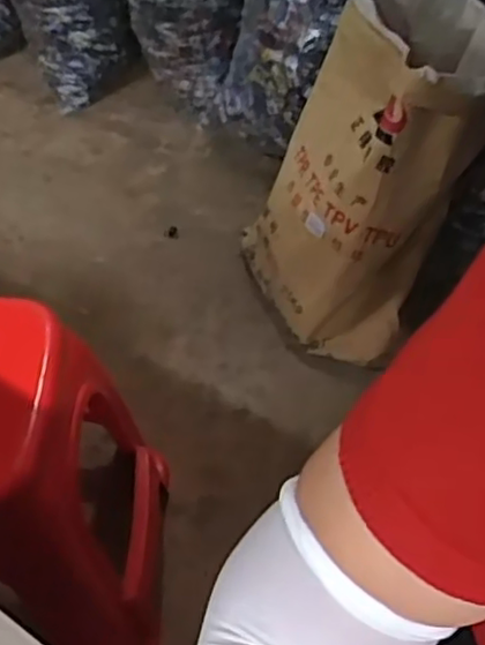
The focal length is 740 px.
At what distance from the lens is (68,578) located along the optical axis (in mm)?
872

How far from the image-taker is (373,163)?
3.636 ft

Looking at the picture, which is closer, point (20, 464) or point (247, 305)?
point (20, 464)

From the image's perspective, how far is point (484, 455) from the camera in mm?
244

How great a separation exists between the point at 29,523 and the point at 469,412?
25.83 inches

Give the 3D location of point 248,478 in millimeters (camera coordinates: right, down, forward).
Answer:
(10, 260, 1238)

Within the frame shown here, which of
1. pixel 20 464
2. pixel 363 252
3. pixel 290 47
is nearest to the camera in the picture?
pixel 20 464

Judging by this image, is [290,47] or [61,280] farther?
[61,280]

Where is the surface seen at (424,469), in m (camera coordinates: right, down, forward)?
(0.062, 0.050, 0.255)

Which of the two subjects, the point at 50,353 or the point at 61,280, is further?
the point at 61,280

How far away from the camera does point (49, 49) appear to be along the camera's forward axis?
1.85 meters

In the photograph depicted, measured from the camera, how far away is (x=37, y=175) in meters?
1.80

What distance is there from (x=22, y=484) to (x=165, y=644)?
0.44m

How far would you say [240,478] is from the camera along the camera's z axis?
1.24 m

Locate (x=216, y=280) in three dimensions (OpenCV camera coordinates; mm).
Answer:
(-54, -86, 1533)

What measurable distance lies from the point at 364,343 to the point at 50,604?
71.4cm

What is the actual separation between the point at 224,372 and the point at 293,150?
16.11 inches

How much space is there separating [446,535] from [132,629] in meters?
0.81

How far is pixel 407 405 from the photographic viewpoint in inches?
10.38

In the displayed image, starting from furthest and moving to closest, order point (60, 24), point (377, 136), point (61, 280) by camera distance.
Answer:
point (60, 24)
point (61, 280)
point (377, 136)

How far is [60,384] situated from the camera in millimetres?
835

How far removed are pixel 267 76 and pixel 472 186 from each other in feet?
1.50

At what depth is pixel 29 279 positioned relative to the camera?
158.3 centimetres
